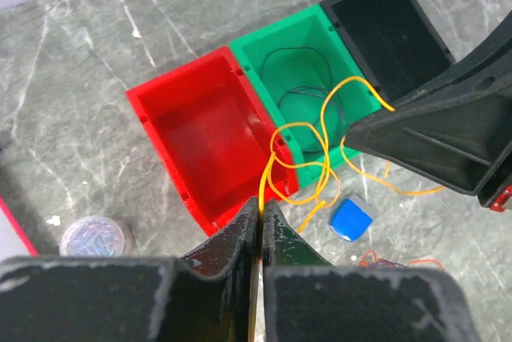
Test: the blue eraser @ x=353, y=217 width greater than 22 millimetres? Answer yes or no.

yes

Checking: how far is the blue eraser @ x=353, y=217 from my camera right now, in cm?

approximately 40.2 centimetres

